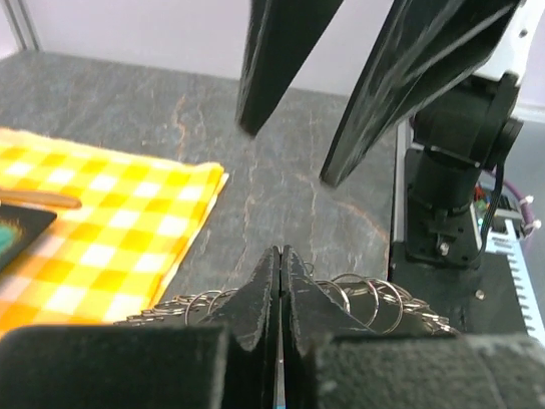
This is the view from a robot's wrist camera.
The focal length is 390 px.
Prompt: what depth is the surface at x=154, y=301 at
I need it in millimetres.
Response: 332 millimetres

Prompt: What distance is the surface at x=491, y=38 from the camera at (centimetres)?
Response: 13.6 centimetres

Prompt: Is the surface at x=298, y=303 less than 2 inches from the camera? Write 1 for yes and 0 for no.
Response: 0

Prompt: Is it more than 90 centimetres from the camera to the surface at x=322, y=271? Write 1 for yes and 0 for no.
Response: 0

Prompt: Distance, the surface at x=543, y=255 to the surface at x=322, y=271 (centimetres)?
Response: 23.0 centimetres

